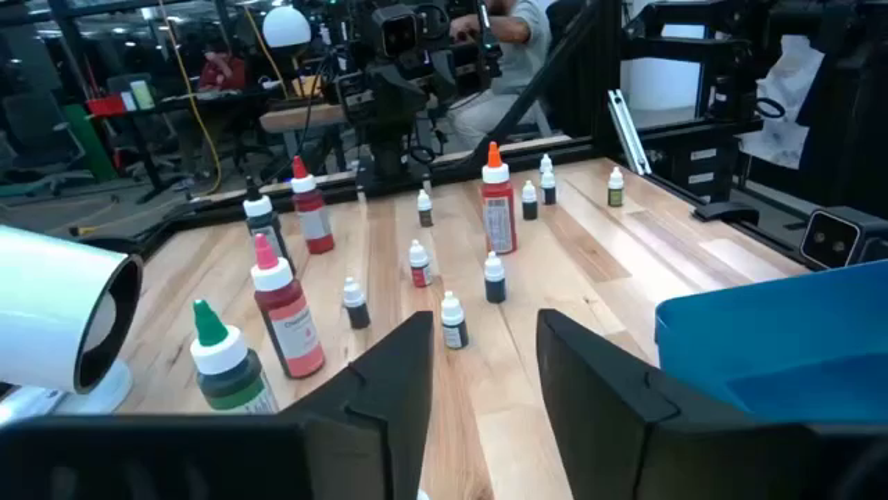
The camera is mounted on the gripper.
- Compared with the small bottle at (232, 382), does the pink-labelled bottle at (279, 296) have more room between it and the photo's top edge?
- no
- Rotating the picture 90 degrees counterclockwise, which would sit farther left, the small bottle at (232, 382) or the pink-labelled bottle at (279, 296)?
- the pink-labelled bottle
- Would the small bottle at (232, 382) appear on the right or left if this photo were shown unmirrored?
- left
